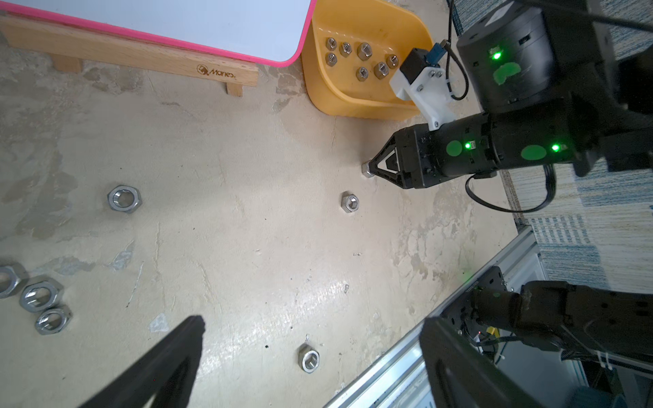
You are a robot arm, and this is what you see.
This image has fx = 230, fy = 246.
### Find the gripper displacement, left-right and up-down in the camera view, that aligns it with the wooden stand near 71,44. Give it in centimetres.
19.5 cm left; 10.9 cm up

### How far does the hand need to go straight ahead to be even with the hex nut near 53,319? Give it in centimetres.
6.6 cm

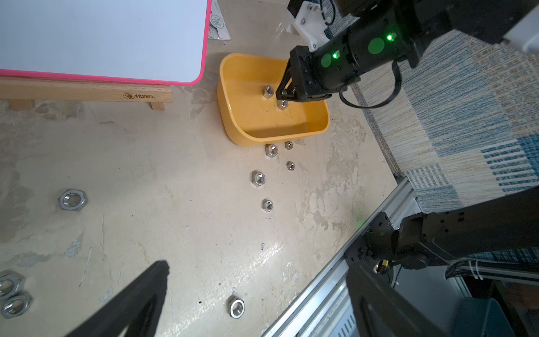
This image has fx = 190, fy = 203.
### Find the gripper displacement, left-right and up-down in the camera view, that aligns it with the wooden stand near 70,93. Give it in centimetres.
22.4 cm left; 5.7 cm up

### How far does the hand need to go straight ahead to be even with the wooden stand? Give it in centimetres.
17.0 cm

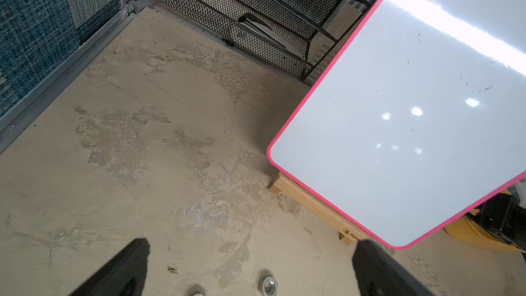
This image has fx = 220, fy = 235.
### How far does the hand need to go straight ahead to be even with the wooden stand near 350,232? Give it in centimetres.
16.8 cm

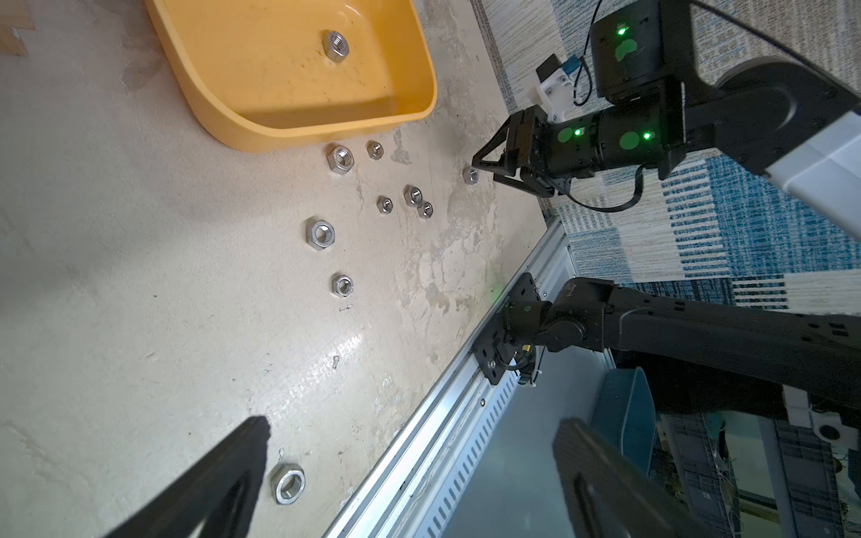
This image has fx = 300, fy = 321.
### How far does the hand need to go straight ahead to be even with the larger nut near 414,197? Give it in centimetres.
30.8 cm

